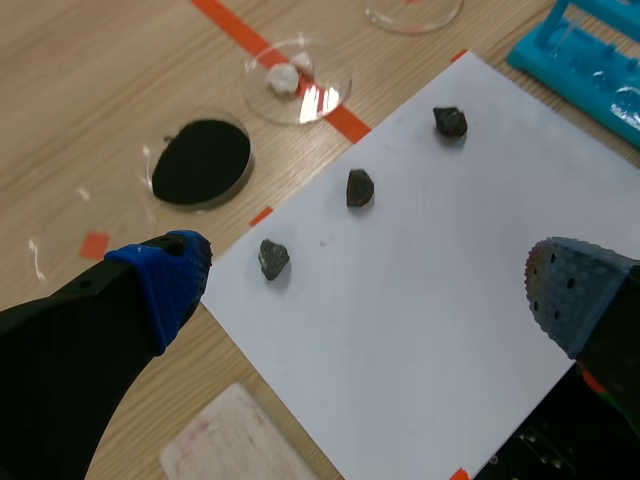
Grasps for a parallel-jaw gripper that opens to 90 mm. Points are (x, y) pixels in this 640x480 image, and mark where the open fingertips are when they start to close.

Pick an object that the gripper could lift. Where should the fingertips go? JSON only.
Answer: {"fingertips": [[245, 256], [302, 270]]}

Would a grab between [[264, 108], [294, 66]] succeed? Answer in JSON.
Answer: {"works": false, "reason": "blocked"}

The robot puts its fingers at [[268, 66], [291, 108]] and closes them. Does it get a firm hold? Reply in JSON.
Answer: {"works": true}

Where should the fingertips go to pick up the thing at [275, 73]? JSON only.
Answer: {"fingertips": [[259, 66], [312, 103]]}

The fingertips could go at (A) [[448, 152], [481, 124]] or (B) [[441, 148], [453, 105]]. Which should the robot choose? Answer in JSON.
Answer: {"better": "B", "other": "slips"}

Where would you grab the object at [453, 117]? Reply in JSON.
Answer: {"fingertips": [[445, 149], [449, 105]]}

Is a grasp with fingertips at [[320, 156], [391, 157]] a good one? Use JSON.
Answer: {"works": false, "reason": "misses"}

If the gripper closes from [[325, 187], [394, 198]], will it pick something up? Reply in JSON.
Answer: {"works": true}

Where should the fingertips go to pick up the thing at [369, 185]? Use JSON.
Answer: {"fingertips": [[332, 191], [387, 190]]}

